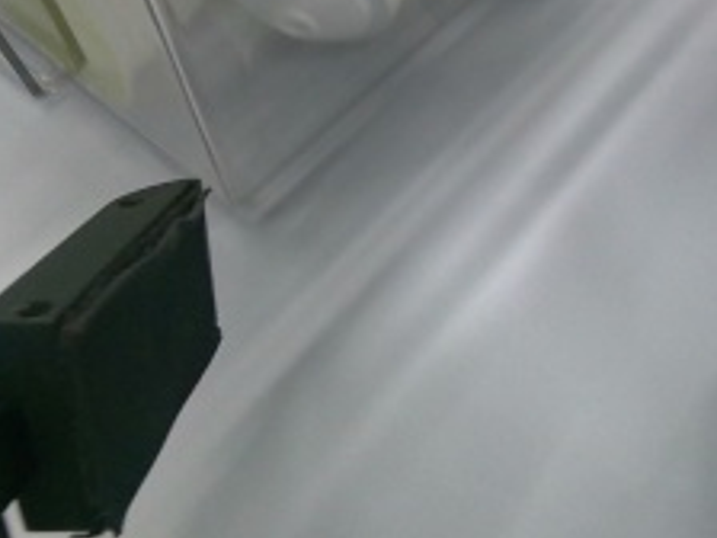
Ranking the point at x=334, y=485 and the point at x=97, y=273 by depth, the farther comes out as the point at x=334, y=485.
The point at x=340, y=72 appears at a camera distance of 16.6 centimetres.
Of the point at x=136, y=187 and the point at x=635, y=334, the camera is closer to the point at x=635, y=334.
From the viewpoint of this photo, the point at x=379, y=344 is 13.4 centimetres away.
